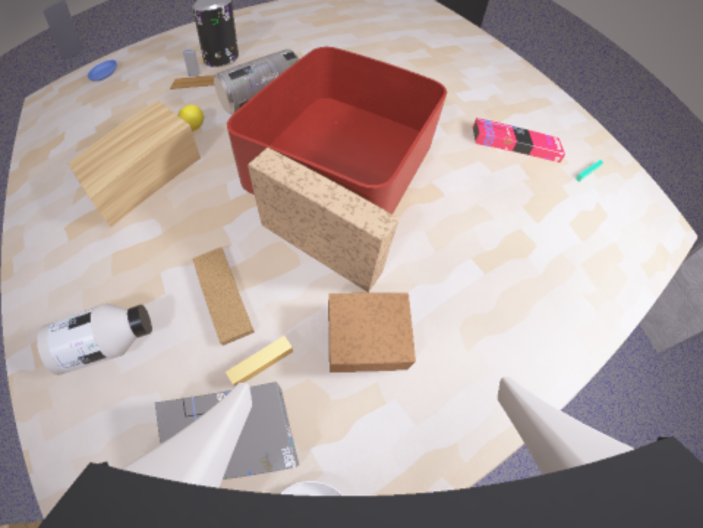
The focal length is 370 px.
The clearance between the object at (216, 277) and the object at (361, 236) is 5.1 cm.
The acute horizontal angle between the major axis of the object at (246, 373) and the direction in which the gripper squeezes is 36 deg.
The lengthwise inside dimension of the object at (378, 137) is 20.5 cm.
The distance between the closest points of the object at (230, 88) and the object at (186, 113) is 3.4 cm.
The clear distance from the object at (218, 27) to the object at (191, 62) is 2.0 cm.
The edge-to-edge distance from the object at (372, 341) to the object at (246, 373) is 3.3 cm.
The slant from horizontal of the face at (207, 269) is 0 deg.
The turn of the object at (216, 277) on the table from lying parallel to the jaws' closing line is 64 deg.
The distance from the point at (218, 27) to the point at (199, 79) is 9.6 cm.
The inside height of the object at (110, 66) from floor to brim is 1.1 cm.
